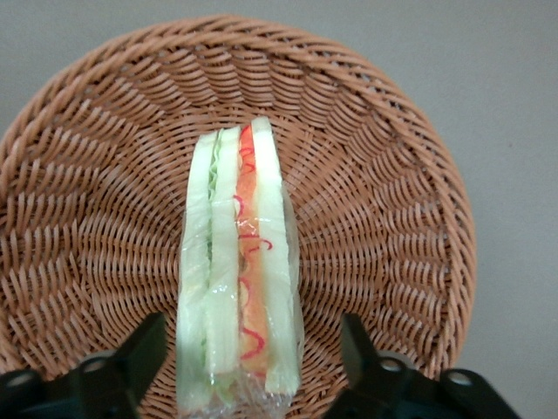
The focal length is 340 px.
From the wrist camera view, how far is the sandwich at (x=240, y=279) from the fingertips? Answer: Approx. 3.3cm
